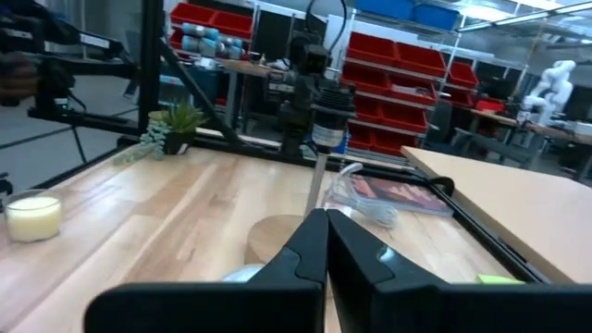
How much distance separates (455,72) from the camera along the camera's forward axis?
11.841 ft

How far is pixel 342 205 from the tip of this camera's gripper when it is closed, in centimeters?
42.4

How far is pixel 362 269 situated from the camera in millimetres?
64

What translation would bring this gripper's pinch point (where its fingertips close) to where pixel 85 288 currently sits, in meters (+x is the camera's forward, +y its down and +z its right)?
(0.177, 0.097, -0.216)

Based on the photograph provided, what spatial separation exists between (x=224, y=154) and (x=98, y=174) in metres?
0.27

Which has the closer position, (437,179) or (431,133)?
(437,179)

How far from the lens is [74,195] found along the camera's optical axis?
0.43 m

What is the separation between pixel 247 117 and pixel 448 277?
2.94m

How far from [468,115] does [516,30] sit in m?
1.74

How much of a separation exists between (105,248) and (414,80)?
3462 mm

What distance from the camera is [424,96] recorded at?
10.639 feet

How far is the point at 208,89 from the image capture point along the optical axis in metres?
2.53

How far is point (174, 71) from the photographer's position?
0.68 meters

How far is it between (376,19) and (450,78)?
1.17 m

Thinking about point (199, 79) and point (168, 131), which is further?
point (199, 79)

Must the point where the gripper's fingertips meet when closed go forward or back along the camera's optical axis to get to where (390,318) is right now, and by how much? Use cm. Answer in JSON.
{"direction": "back", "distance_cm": 5.8}

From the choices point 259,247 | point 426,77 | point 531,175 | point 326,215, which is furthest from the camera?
point 426,77

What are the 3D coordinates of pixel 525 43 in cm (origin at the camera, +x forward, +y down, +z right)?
(414.4, -175.1, 319.0)

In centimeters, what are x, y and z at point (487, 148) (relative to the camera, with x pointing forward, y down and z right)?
(325.0, -21.5, 208.0)

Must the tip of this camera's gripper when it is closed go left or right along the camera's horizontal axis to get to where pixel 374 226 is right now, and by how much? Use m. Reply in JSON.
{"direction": "right", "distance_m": 0.122}

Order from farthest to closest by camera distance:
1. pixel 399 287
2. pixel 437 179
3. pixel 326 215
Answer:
pixel 437 179 → pixel 326 215 → pixel 399 287

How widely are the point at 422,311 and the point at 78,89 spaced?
3.067 ft

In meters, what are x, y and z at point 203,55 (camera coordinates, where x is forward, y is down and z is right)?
(2.728, -1.027, -0.868)

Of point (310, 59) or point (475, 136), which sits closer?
point (310, 59)

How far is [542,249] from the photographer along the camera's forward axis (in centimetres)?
53.2

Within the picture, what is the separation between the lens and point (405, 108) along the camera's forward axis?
3340 mm

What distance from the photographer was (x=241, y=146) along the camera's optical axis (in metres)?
0.74
